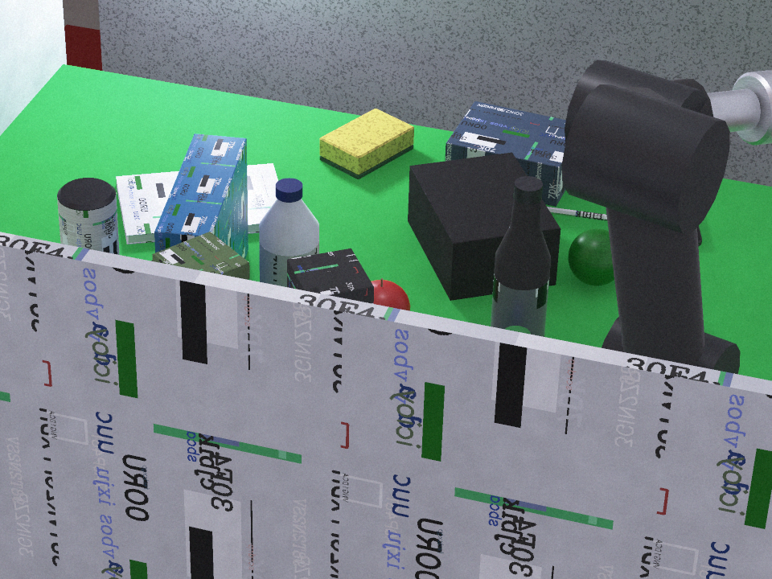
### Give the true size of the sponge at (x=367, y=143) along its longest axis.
Measured end to end, the sponge at (x=367, y=143) is approximately 0.11 m.

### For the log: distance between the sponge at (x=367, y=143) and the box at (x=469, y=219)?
Straight-line distance, the sponge at (x=367, y=143) to the box at (x=469, y=219): 0.27 m.

